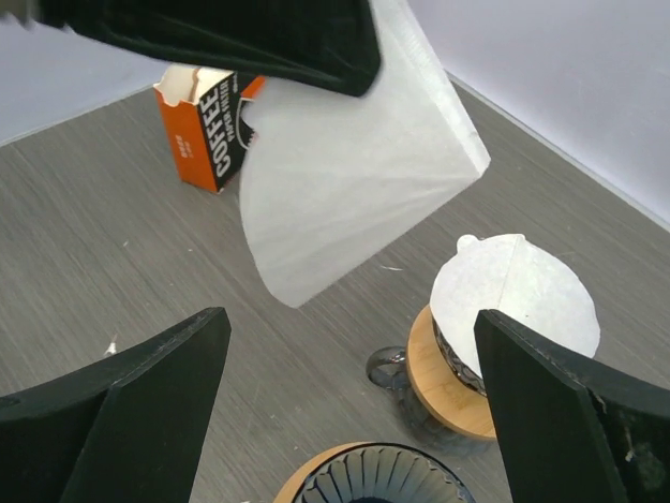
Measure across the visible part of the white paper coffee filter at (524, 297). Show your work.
Physical size ≈ 9.9 cm
Edge pixels: (434, 313), (583, 287)
Size in pixels = √((583 − 434)² + (313 − 287)²) = 151 px
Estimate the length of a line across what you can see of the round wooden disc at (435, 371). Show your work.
Physical size ≈ 8.8 cm
Edge pixels: (410, 331), (477, 437)
Size in pixels = √((477 − 410)² + (437 − 331)²) = 125 px
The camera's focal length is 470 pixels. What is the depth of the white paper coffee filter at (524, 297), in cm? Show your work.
Distance from the camera = focal length × physical size ÷ size in pixels = 470 × 9.9 ÷ 151 = 30.8 cm
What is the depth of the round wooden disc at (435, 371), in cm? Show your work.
Distance from the camera = focal length × physical size ÷ size in pixels = 470 × 8.8 ÷ 125 = 33.1 cm
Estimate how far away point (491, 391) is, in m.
0.134
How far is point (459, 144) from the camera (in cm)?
17.6
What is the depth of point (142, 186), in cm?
54.4
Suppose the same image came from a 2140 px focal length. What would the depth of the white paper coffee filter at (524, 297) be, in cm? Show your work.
Distance from the camera = focal length × physical size ÷ size in pixels = 2140 × 9.9 ÷ 151 = 140.3 cm
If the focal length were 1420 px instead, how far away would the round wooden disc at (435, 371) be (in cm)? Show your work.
Distance from the camera = focal length × physical size ÷ size in pixels = 1420 × 8.8 ÷ 125 = 100.0 cm
